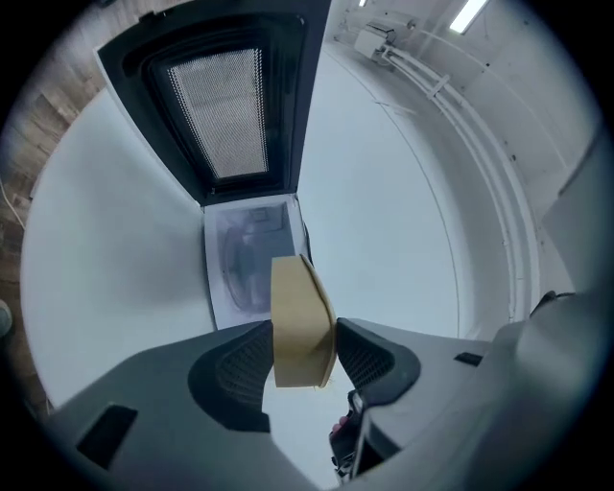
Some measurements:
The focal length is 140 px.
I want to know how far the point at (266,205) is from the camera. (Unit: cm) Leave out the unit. 37.0
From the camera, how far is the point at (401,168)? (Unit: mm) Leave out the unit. 963
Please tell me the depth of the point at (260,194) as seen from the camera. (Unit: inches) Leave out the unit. 13.2
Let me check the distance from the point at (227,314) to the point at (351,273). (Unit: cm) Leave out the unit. 59.8
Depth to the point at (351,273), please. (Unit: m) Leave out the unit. 0.730
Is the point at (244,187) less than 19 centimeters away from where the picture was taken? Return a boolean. false
